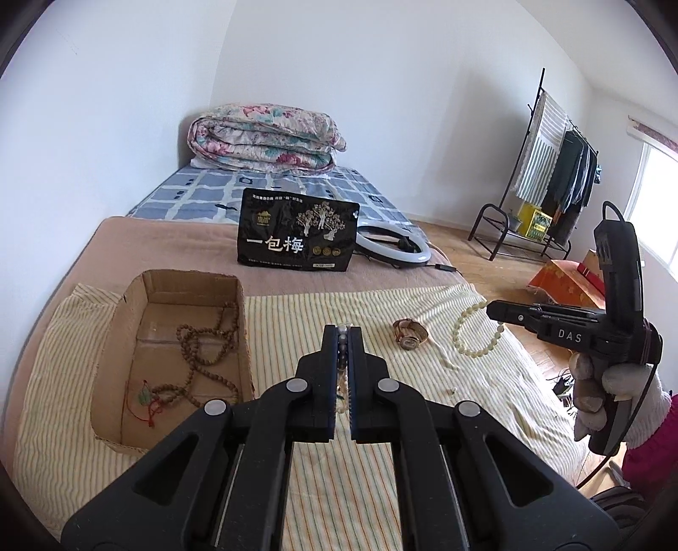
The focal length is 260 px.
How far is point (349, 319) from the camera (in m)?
0.442
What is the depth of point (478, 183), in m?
2.016
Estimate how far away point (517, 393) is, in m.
0.357
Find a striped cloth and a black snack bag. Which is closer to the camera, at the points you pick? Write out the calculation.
Striped cloth: pixel (542, 140), depth ≈ 142.6 cm
Black snack bag: pixel (283, 230), depth ≈ 49.6 cm
Comparison: 49.6 < 142.6
Closer: black snack bag
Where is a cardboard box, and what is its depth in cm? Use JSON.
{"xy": [142, 349], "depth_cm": 26.8}
